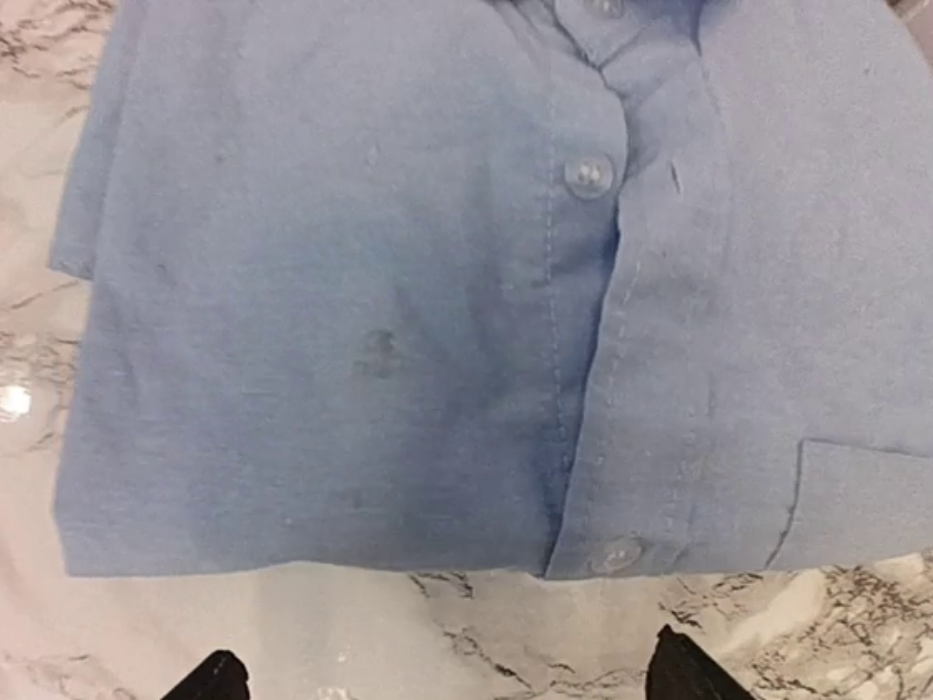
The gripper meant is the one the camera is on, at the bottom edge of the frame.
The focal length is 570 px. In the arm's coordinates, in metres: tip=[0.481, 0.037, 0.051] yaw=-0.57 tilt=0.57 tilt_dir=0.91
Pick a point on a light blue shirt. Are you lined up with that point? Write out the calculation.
Light blue shirt: pixel (419, 281)
Spot straight below the gripper: (430, 609)
Offset right in the image ≈ -0.003 m
Offset up in the image ≈ 0.079 m
Image right, in the arm's axes = (cos(yaw), sin(yaw)) = (cos(-0.57), sin(-0.57)) = (0.842, -0.540)
Image up, in the arm's axes = (-sin(yaw), cos(yaw)) = (0.540, 0.842)
Move = offset right × image right + offset up × image up = -0.003 × (0.842, -0.540) + 0.079 × (0.540, 0.842) = (0.040, 0.068) m
Goal = tip + move = (0.481, 0.037) + (0.040, 0.068) = (0.521, 0.105) m
Distance to move = √(0.040² + 0.068²) = 0.079 m
Lined up (within 0.02 m)? 0.079 ≥ 0.02, so no
